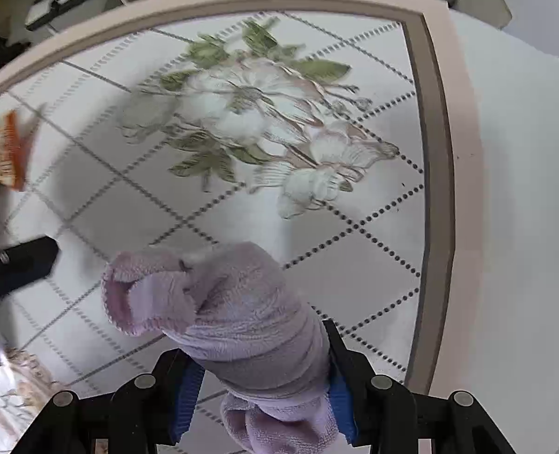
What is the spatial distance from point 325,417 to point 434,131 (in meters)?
0.188

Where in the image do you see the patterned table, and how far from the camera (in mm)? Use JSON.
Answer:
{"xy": [357, 264], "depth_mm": 173}

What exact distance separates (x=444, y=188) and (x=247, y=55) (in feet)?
0.541

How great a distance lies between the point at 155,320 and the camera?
7.4 cm

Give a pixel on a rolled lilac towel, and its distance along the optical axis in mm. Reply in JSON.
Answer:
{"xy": [237, 310], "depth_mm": 88}

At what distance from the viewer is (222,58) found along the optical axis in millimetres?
180

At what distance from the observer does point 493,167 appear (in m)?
0.171

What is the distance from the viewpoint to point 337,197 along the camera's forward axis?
17.5cm

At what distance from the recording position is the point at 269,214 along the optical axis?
0.176 m

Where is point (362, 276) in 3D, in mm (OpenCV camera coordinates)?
(53, 30, 173)

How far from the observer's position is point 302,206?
17.5 centimetres

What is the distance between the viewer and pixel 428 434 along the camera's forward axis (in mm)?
59

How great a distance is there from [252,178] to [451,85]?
0.171 metres

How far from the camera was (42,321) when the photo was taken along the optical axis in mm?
185

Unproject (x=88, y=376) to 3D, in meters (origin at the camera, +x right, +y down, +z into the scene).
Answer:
(-0.166, 0.127, 0.182)
